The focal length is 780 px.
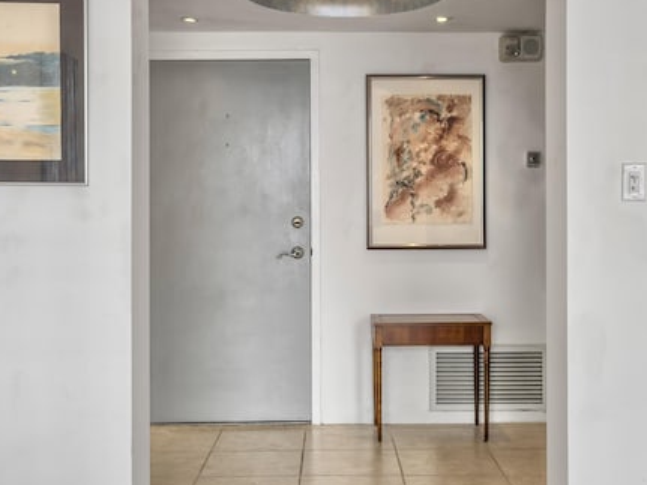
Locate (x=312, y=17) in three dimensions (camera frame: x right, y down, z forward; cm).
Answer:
(-5, -116, 402)

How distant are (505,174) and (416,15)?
1.05 meters

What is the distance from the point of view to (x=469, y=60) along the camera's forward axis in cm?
437

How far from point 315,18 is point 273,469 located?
226cm

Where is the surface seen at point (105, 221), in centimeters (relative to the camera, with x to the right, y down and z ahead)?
(-69, -7, 250)

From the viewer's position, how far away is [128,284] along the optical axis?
8.24ft

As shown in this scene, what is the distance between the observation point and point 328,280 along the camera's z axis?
4.40 meters

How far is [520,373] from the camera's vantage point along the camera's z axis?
4.42 m

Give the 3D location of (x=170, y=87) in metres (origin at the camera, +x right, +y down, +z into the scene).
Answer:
(-0.86, -0.87, 4.40)

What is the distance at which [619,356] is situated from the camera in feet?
8.24

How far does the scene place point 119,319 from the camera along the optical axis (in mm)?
2515

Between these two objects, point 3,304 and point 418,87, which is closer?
point 3,304

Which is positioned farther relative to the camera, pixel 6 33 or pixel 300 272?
pixel 300 272

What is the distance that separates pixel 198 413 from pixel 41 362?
2029 millimetres

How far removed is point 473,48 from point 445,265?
4.03 ft

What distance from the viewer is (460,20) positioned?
405 cm

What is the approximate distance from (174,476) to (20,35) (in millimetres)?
2031

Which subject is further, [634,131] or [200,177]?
[200,177]

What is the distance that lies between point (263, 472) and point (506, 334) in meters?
1.64

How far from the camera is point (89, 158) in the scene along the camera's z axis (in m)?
2.50

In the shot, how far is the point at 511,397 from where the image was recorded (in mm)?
4424
